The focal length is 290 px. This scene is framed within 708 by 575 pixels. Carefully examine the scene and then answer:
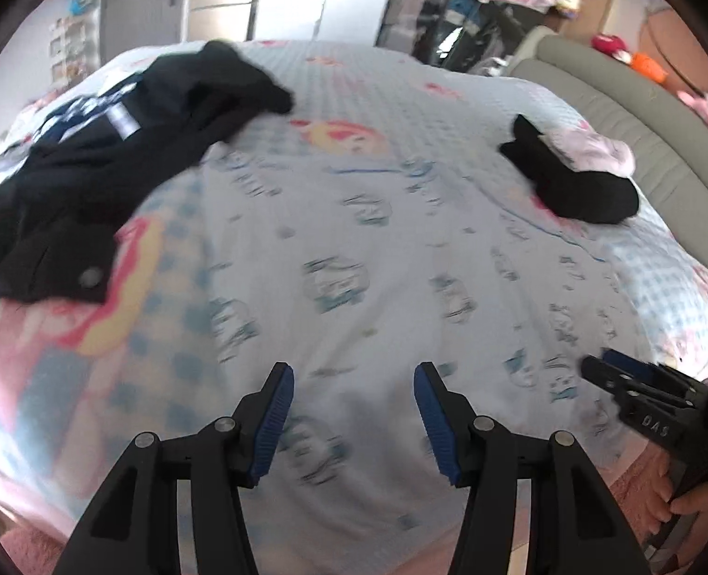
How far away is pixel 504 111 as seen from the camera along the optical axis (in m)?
0.632

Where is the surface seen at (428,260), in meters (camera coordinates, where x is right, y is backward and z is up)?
(0.055, -0.206, 0.020)

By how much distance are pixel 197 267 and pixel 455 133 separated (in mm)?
480

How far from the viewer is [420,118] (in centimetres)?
45.0

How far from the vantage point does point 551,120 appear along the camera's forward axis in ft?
1.922

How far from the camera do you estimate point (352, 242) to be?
200 millimetres

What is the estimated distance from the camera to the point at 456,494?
112mm

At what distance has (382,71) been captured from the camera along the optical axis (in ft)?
2.237

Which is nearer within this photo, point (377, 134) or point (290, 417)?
point (290, 417)

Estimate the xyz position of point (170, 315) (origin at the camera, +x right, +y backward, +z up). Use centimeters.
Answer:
(-10.0, -13.2, -1.4)

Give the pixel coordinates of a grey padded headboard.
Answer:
(637, 107)

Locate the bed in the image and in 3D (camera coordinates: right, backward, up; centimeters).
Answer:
[405, 94], at (12.0, -54.9, 45.1)

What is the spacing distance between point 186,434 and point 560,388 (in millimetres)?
247

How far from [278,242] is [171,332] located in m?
0.089

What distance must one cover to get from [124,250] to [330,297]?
0.141 meters

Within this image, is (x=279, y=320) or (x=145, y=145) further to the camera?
(x=145, y=145)

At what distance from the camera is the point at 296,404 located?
0.121 m

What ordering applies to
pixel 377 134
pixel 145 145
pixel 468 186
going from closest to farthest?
pixel 145 145
pixel 468 186
pixel 377 134

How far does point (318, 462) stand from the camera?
0.354 ft
